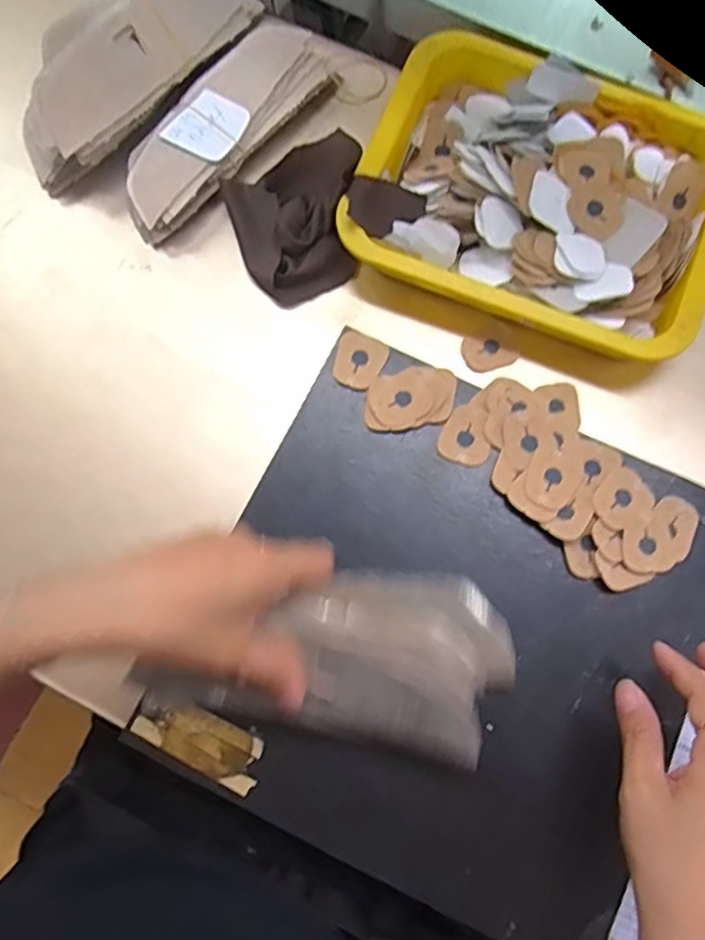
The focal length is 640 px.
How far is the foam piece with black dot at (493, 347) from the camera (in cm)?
46.3
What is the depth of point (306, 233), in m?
0.445
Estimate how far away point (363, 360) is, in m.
0.433
